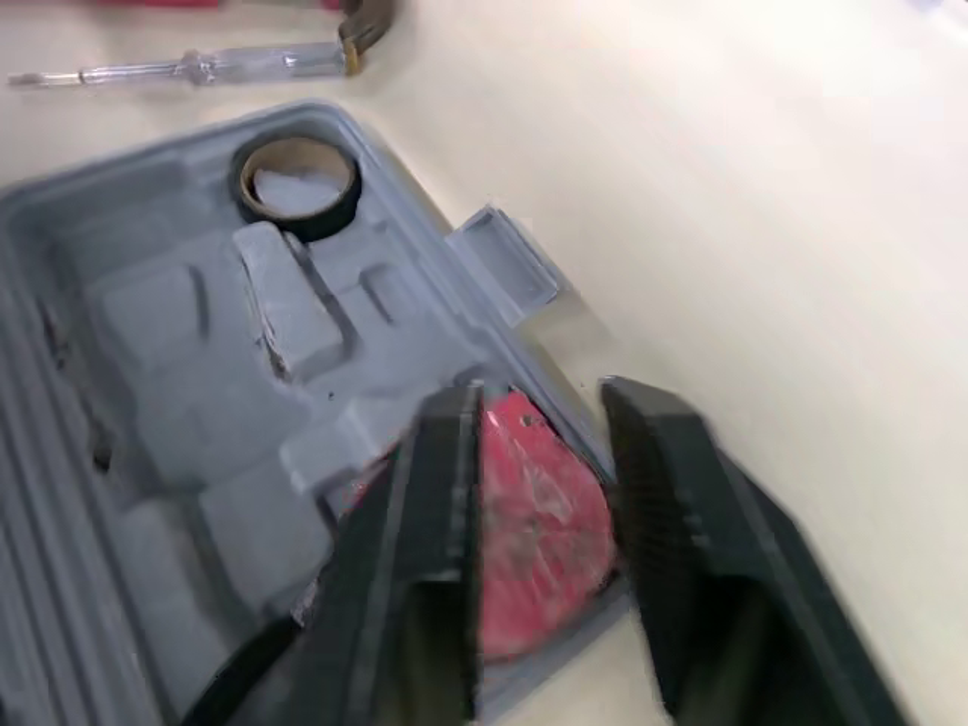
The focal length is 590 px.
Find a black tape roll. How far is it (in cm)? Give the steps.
Pixel: (274, 152)
Edge pixels: (232, 169), (357, 202)
Apparent span = sqrt((357 - 232)^2 + (202 - 169)^2) = 129 px
Real span: about 4.4 cm
Distance = focal length * real span / apparent span = 590 * 4.4 / 129 = 20.1 cm
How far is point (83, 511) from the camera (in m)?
0.137
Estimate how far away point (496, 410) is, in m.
0.156
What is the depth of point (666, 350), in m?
0.203
